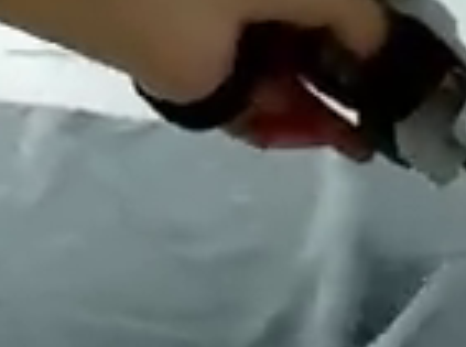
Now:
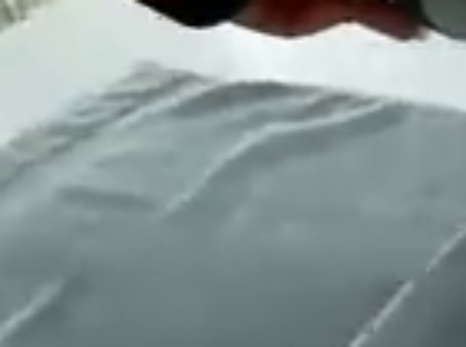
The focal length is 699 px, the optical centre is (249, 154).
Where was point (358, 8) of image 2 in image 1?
moved
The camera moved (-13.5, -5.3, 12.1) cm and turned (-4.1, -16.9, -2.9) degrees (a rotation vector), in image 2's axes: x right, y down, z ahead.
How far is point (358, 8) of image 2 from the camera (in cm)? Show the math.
Match in image 1: it moved, so can't triangulate
Depth ≈ 23.1 cm
